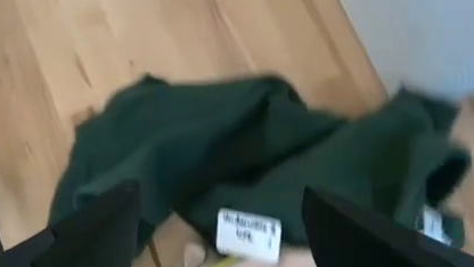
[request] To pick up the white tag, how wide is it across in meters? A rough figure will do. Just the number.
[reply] 0.04
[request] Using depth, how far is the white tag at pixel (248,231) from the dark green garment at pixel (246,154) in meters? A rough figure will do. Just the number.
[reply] 0.08
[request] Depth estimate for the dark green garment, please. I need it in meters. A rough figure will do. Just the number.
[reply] 0.34
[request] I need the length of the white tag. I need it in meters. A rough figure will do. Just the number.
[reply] 0.05
